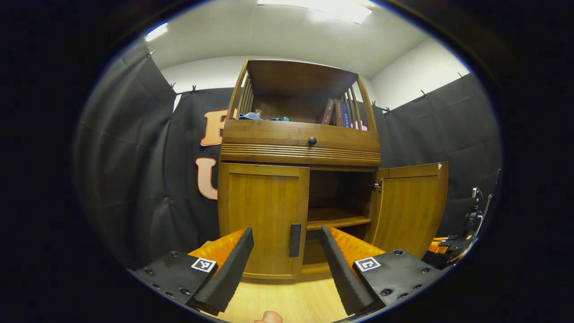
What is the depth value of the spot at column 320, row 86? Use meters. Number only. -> 0.737
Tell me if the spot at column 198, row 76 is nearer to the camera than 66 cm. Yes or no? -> No
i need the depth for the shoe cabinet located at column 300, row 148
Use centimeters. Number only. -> 43.1
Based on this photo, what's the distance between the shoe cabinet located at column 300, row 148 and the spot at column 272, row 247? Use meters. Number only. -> 0.371
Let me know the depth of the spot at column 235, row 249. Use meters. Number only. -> 0.096
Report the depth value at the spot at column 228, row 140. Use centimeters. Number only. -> 41.5
